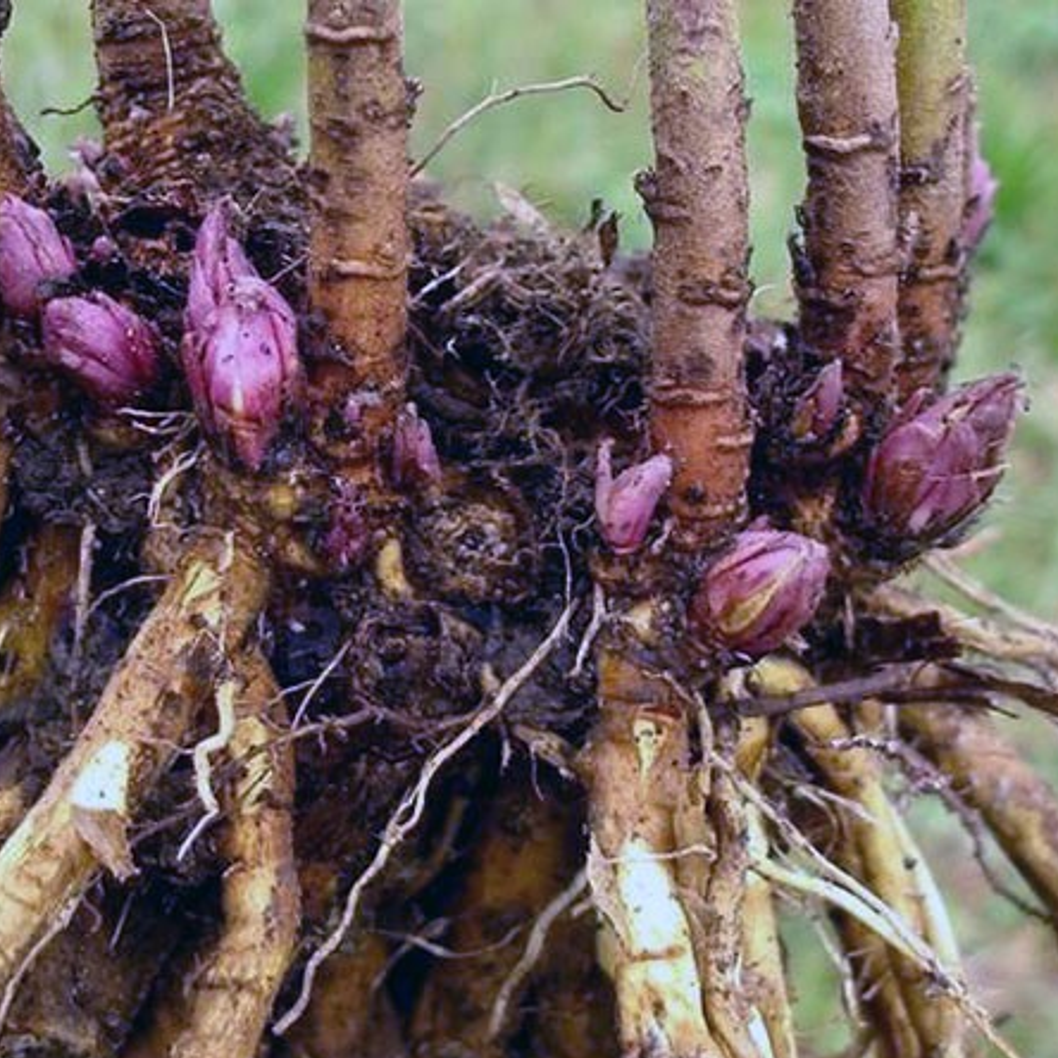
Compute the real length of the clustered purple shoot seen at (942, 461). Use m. Around 0.029 meters, longest side.
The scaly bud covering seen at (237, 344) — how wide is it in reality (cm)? 1.6 centimeters wide.
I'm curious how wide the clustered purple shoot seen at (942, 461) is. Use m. Around 0.017 meters, I'd say.
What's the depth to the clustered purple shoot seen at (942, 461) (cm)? I'd estimate 43.6 centimeters.
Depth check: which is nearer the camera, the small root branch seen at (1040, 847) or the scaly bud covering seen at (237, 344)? The nearer one is the scaly bud covering.
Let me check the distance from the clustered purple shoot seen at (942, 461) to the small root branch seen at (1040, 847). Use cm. Approximately 9.5 centimeters.
